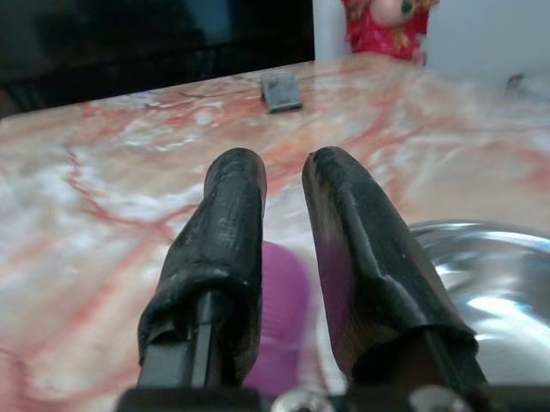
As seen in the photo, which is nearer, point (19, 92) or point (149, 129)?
point (149, 129)

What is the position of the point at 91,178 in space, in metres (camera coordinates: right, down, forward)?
(-0.235, -0.028, 0.451)

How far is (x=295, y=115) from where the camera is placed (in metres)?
0.561

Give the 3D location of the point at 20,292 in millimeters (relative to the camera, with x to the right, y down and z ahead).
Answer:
(-213, 78, 292)

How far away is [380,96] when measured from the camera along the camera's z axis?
0.598 meters

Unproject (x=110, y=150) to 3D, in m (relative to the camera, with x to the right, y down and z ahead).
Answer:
(-0.244, -0.075, 0.522)

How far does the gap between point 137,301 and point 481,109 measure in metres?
0.531

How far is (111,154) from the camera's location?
50.9 cm

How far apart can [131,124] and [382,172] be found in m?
0.449

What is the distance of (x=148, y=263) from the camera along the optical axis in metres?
0.305

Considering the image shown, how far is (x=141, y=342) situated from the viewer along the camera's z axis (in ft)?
0.220

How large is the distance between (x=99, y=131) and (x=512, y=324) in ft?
2.048

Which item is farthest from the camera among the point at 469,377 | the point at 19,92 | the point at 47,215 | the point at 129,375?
the point at 19,92

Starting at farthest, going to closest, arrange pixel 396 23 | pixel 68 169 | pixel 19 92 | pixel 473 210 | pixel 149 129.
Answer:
pixel 396 23 → pixel 19 92 → pixel 149 129 → pixel 68 169 → pixel 473 210

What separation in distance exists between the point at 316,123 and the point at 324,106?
0.074 meters

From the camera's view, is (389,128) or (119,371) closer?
(119,371)

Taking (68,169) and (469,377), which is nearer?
(469,377)

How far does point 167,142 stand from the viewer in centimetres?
52.3

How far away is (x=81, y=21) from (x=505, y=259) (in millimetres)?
1111

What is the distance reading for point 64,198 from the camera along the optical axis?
1.364 ft

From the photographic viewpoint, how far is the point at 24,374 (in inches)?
9.00

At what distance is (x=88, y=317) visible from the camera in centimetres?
26.2

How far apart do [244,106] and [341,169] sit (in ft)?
1.883
